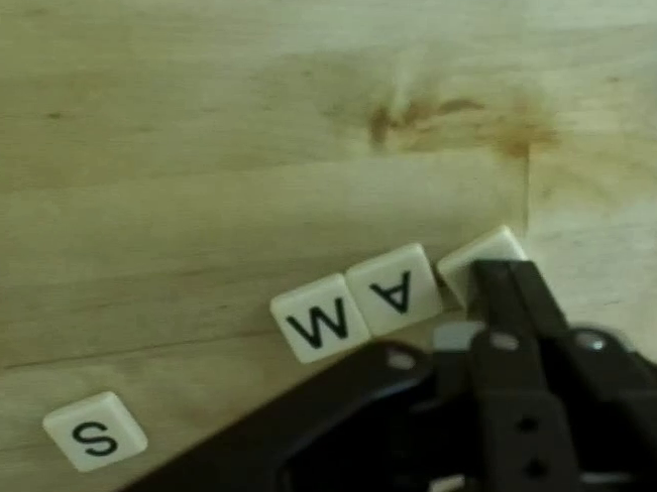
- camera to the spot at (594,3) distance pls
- 0.144 metres.
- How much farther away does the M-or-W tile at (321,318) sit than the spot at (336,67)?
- 0.025 metres.
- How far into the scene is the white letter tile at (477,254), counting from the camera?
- 0.169 metres.
